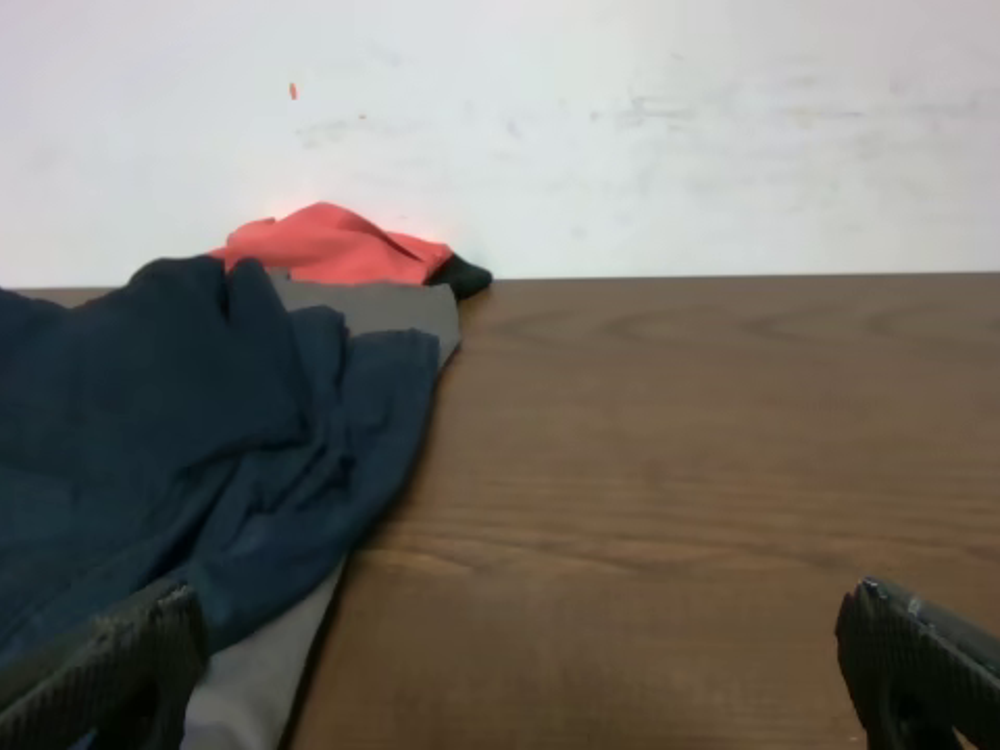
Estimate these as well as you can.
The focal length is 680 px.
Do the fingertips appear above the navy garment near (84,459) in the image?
no
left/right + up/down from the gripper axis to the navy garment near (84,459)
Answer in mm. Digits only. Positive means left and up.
(+209, -103)
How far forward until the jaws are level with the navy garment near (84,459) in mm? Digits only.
197
